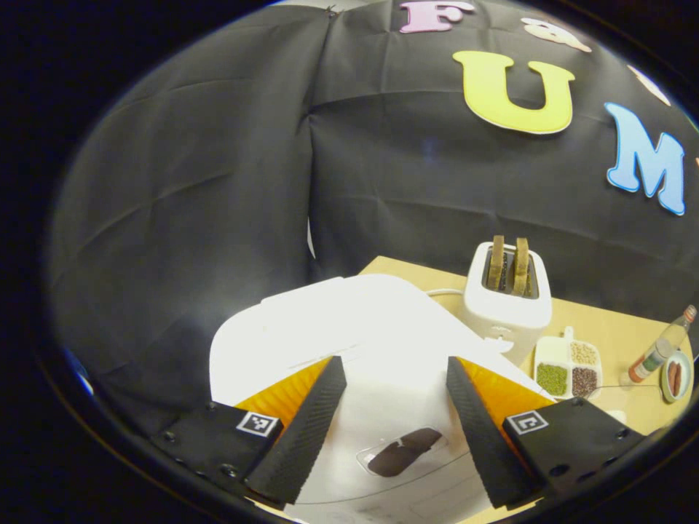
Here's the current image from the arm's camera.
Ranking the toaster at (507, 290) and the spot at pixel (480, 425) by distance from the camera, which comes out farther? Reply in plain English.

Looking at the toaster at (507, 290) and the spot at pixel (480, 425), the one further back is the toaster at (507, 290).

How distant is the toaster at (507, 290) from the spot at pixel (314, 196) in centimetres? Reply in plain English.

From the spot at pixel (314, 196) to the toaster at (507, 290) it is 74.6 centimetres.

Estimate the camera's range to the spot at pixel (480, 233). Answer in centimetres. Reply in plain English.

The range from the camera to the spot at pixel (480, 233) is 58.0 centimetres.

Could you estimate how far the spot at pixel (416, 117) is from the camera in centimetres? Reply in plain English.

The photo places the spot at pixel (416, 117) at a depth of 52.4 centimetres.

